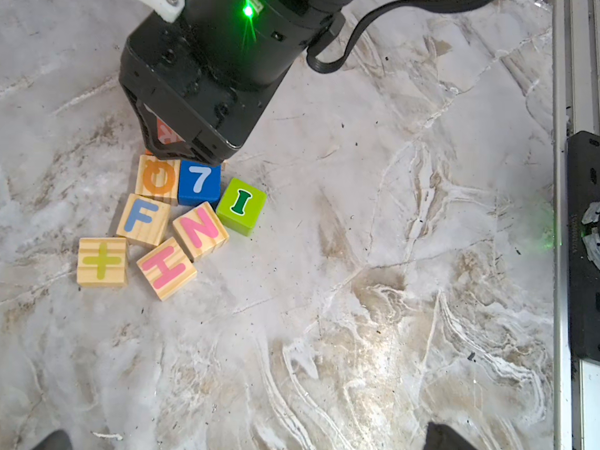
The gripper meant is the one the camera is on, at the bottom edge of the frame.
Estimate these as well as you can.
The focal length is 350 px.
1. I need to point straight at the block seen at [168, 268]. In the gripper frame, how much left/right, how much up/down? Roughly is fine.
6 centimetres left and 3 centimetres down.
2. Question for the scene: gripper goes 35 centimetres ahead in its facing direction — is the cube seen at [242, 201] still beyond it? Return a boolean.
false
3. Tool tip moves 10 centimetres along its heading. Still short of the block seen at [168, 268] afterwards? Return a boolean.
true
